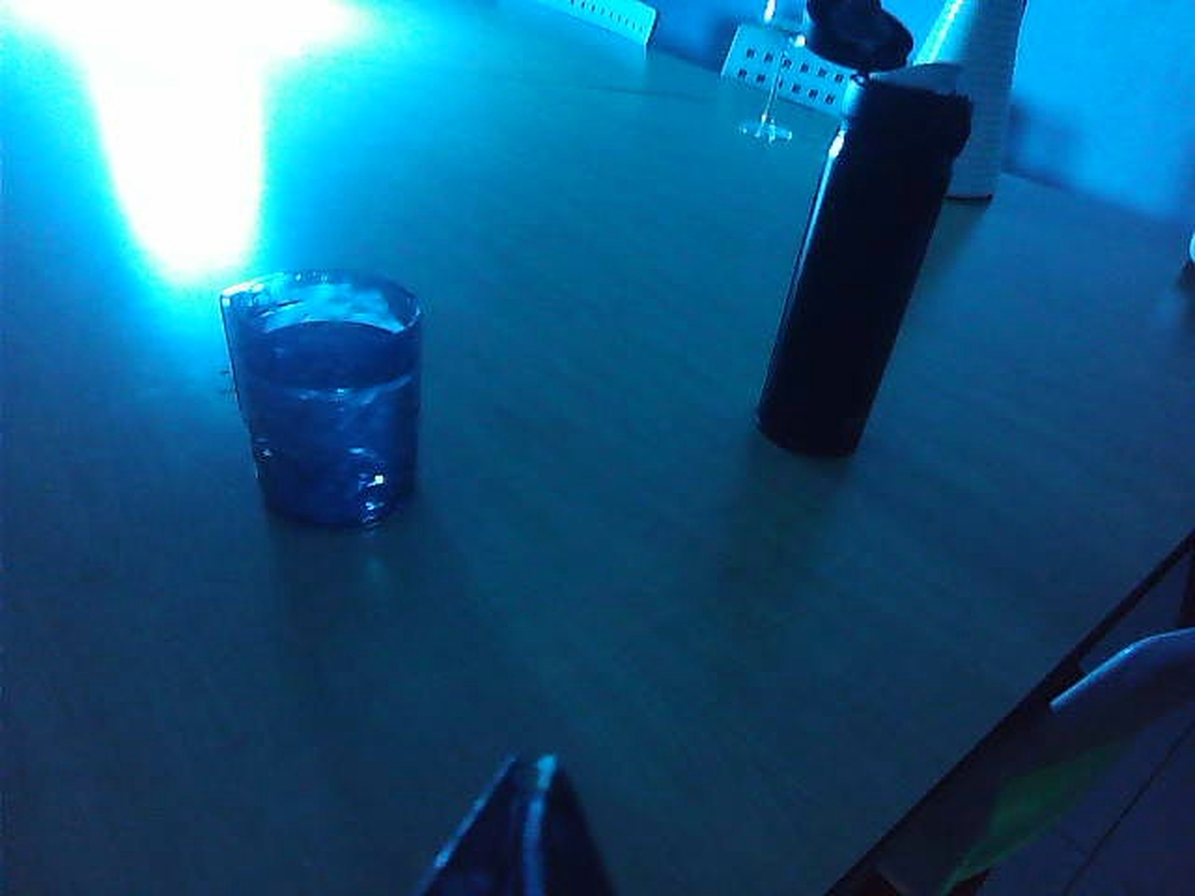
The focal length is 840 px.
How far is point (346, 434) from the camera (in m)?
0.37
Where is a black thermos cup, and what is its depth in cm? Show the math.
Pixel: (906, 122)
Opposite edges: (810, 452), (920, 66)
Size in the image = sqrt((920 - 810)^2 + (452 - 66)^2) = 401 px
Actual size ≈ 21.4 cm
Depth = focal length * actual size / size in the image = 840 * 21.4 / 401 = 44.8 cm
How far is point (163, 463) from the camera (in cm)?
42.9
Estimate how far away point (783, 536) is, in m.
0.44
